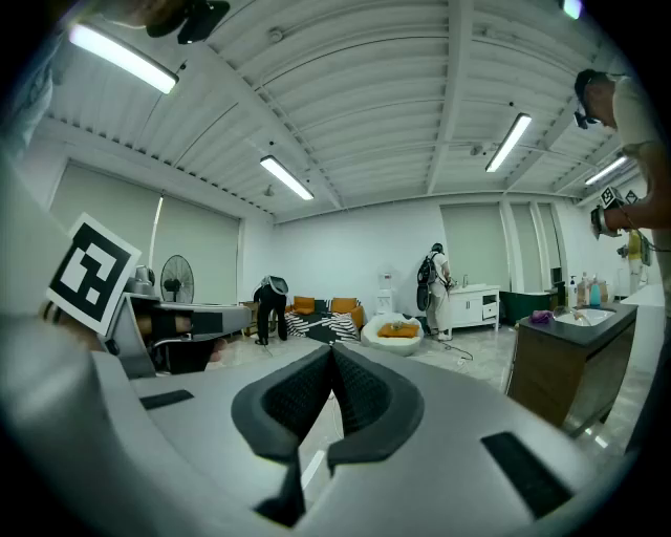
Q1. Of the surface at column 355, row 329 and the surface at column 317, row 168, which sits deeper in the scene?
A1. The surface at column 355, row 329

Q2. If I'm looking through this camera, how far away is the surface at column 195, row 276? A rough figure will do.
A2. About 2.3 meters

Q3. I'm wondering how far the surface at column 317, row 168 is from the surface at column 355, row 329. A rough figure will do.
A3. About 2.6 meters

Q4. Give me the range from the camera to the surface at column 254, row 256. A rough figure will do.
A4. About 3.3 meters

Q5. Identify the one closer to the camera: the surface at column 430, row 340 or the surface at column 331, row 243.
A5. The surface at column 430, row 340

